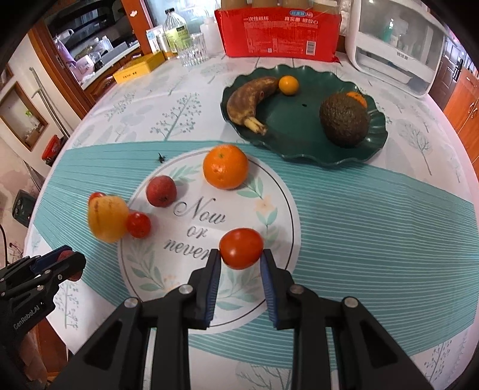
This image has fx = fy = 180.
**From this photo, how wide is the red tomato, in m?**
0.029 meters

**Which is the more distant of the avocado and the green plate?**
the green plate

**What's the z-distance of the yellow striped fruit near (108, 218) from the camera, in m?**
0.146 meters

